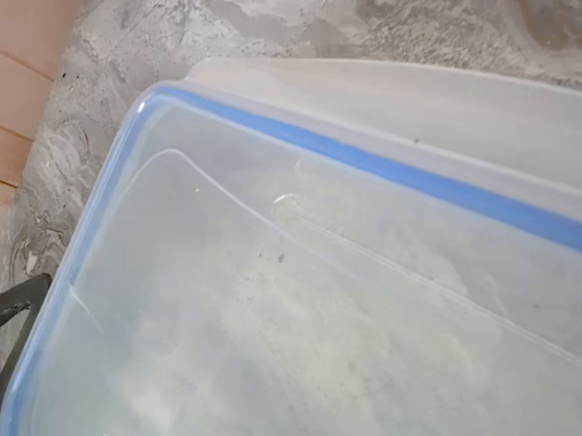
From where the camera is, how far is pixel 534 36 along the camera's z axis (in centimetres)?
20.0

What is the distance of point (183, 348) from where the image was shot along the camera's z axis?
0.272 m

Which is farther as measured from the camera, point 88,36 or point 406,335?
point 88,36

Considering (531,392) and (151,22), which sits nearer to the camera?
(531,392)

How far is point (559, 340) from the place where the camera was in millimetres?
167

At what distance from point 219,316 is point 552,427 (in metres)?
0.150

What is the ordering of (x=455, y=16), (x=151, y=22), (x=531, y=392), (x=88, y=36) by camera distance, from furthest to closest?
1. (x=88, y=36)
2. (x=151, y=22)
3. (x=455, y=16)
4. (x=531, y=392)

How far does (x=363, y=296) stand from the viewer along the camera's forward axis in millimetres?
212

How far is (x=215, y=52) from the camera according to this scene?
1.101ft

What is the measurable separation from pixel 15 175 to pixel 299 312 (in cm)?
46.7

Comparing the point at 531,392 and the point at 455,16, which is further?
the point at 455,16

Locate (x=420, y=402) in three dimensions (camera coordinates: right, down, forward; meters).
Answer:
(0.043, 0.059, 0.186)

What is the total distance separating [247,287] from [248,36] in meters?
0.146

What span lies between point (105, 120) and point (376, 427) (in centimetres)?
32.4

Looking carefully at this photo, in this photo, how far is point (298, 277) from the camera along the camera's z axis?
23.7 cm

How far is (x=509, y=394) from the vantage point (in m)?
0.171

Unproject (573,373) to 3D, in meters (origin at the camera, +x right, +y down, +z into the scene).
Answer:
(0.079, 0.042, 0.162)

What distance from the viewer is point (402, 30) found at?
23.9 cm

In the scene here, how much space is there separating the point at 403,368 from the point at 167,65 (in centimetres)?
26.8

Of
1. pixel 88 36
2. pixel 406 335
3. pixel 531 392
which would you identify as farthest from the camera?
pixel 88 36

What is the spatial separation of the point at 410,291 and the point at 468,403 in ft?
0.134

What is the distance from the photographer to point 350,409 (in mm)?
202

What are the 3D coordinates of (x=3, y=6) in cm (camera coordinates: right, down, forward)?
(-30.9, -21.2, 52.2)
